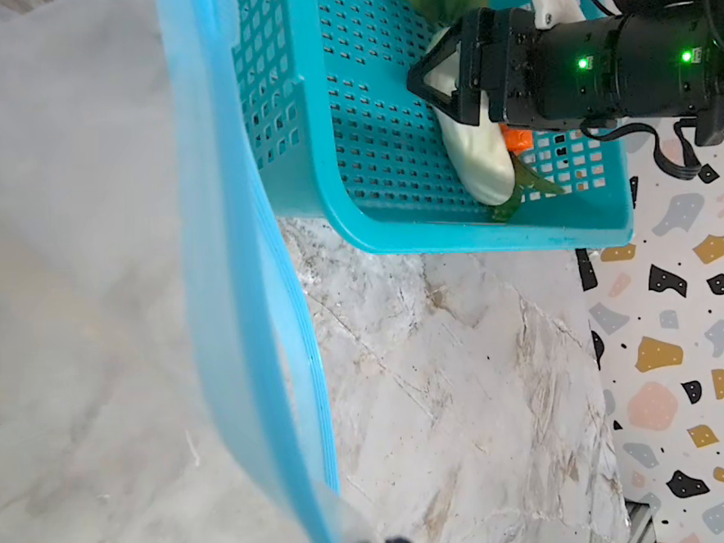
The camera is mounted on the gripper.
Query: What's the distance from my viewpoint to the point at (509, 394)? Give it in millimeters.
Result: 483
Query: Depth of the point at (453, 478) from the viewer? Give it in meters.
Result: 0.412
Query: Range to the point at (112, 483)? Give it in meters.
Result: 0.244
